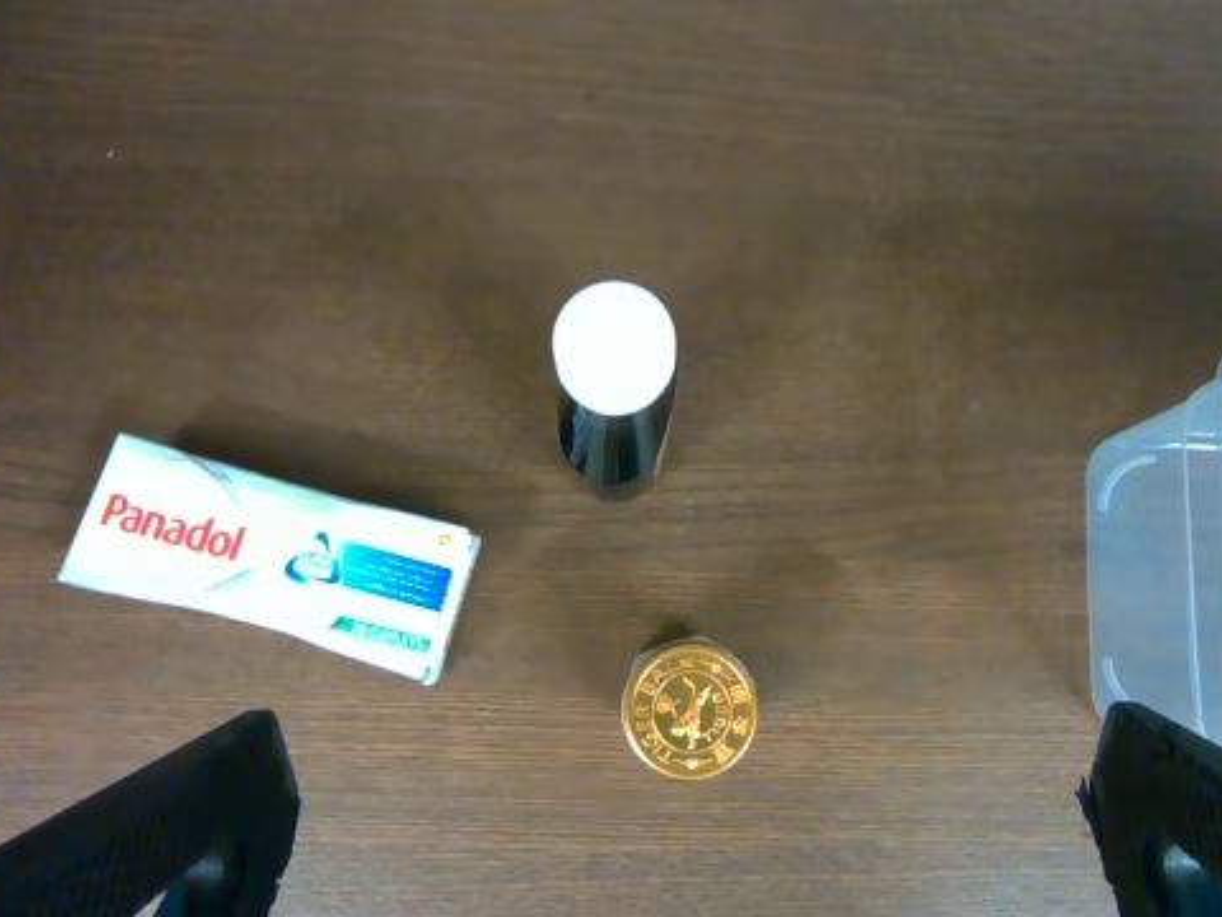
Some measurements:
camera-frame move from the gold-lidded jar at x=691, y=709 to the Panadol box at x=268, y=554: 134 millimeters left, 43 millimeters up and 18 millimeters forward
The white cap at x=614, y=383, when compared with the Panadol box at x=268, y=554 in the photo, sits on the right.
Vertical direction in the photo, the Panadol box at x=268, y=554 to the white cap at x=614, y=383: up.
